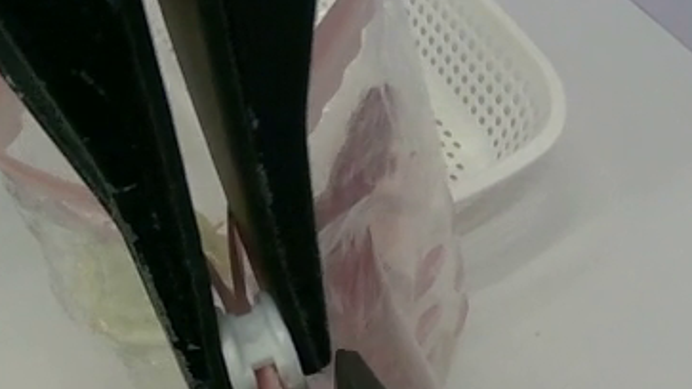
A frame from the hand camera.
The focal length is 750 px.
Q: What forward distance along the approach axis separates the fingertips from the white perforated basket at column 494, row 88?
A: 14.1in.
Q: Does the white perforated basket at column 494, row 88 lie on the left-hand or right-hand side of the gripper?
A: Right.
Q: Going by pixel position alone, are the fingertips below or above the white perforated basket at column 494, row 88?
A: Below.
